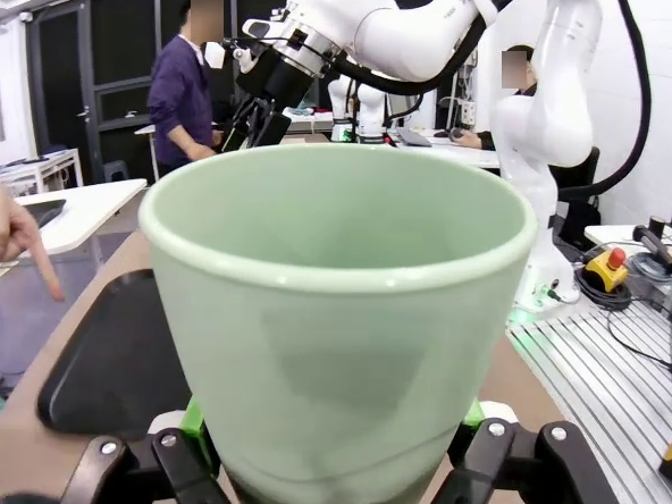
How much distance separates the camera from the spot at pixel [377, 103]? 69.5 inches
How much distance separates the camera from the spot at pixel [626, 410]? 19.4 inches
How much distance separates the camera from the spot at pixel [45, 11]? 131.5 inches
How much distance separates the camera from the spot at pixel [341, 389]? 2.6 inches
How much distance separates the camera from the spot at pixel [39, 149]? 154.6 inches
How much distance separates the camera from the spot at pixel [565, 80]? 22.7 inches
